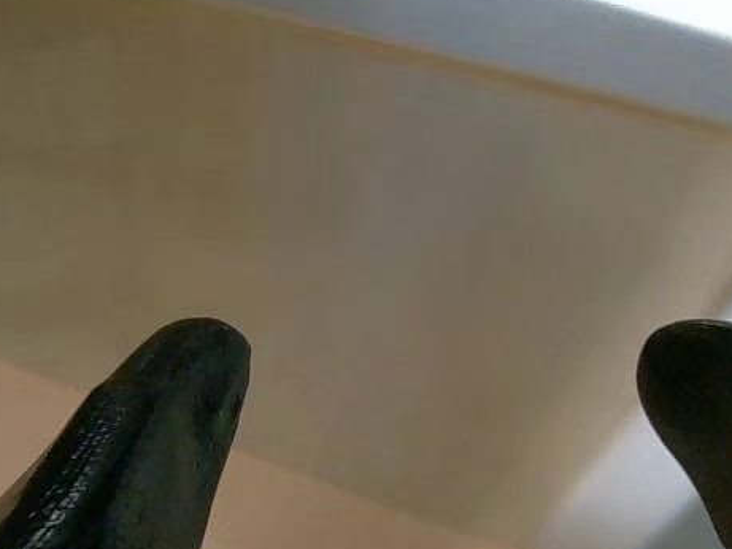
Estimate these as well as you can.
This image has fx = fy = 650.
How far is the spot at pixel (720, 307) from me, looking through this camera? Use a full sentence. -> From the lens, the spot at pixel (720, 307) is about 34.7 cm away.
What's the z-distance of the spot at pixel (578, 483) from the camera? Use a full sentence. -> Relative to the camera, the spot at pixel (578, 483) sits at a depth of 45.3 cm.
How far is it from the spot at pixel (578, 483) over to the spot at pixel (23, 510)? Use a full sentence. -> The distance separating the spot at pixel (578, 483) and the spot at pixel (23, 510) is roughly 45.5 cm.
Let me know the depth of the spot at pixel (680, 78). Use a full sentence. -> The estimated depth of the spot at pixel (680, 78) from the camera is 23.8 cm.
I want to know how far the spot at pixel (375, 56) is from the camera. Use a full sentence. -> In camera coordinates, the spot at pixel (375, 56) has a depth of 22.5 cm.
Depth to the spot at pixel (23, 510), please. Use a full sentence. -> The camera depth at the spot at pixel (23, 510) is 5.9 cm.
